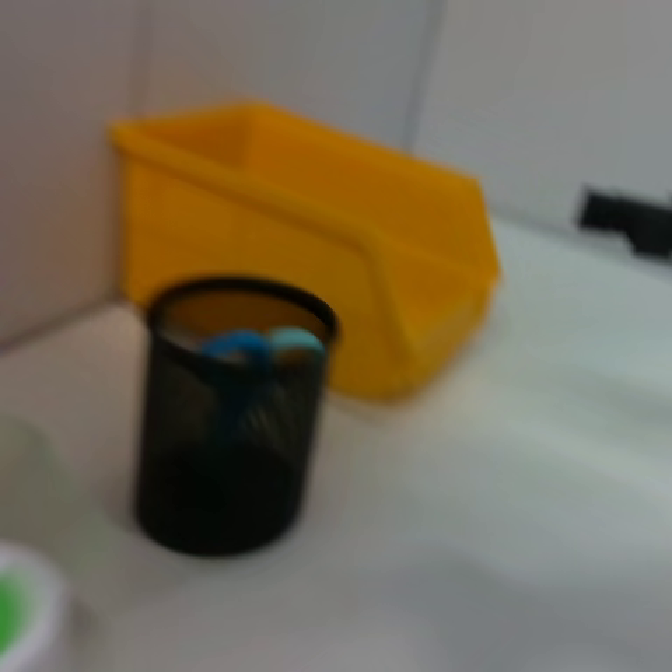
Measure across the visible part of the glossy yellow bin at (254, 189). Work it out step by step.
True size ≈ 23.7 cm
Edge pixels: (125, 184), (485, 313)
Size in the image = √((485 − 125)² + (313 − 184)²) = 382 px
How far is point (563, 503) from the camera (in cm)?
45.6
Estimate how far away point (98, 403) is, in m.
0.454
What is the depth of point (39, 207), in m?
0.482
